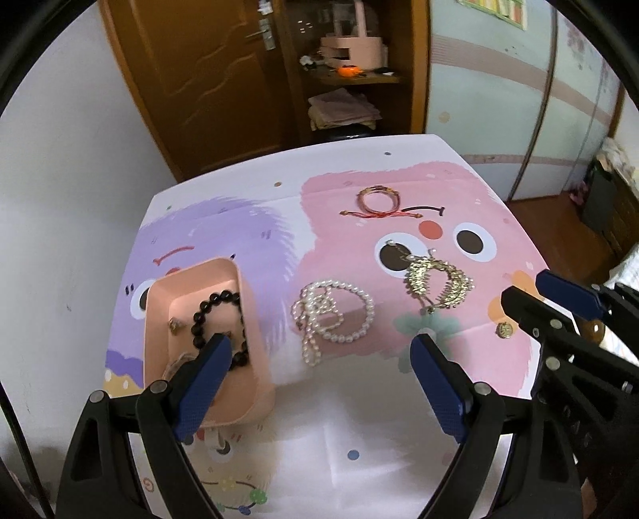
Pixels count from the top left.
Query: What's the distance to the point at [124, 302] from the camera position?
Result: 301 mm.
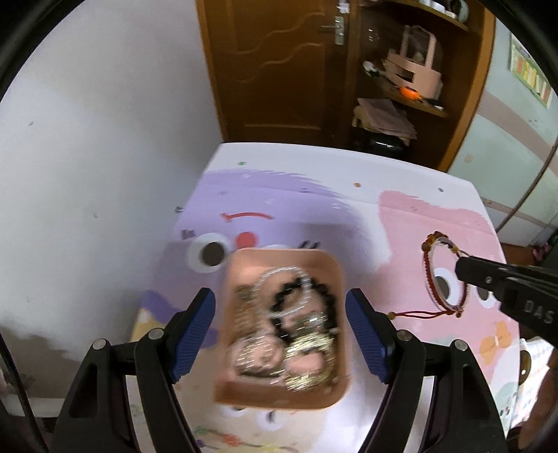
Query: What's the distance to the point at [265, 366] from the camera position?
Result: 211 mm.
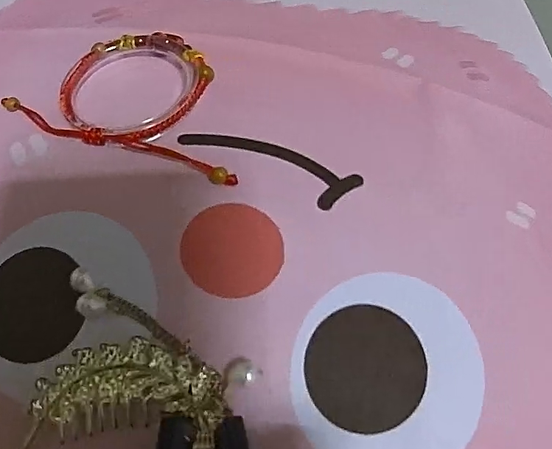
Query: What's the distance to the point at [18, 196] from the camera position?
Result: 151 mm.
